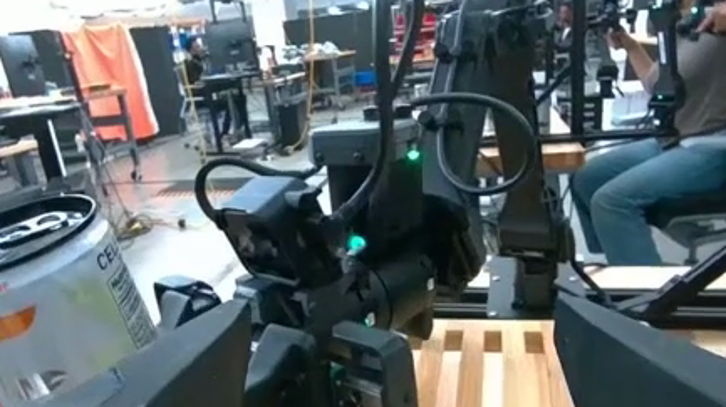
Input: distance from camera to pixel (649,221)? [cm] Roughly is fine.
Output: 164 cm
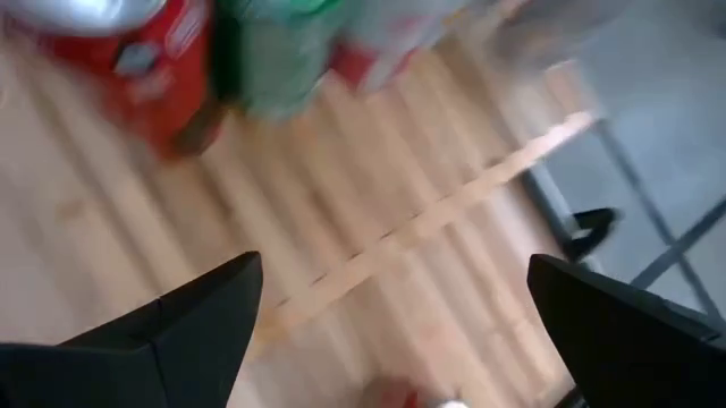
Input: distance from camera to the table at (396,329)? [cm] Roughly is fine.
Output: 41 cm
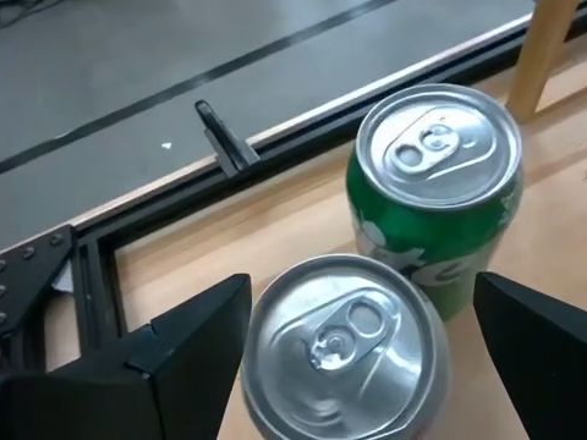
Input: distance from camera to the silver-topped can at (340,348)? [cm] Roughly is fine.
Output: 11 cm
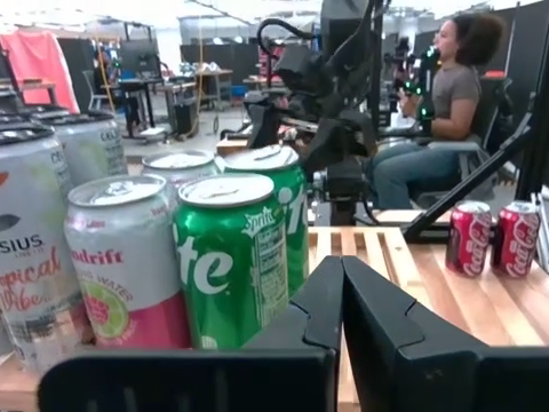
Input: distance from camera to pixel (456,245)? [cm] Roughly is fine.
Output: 62 cm
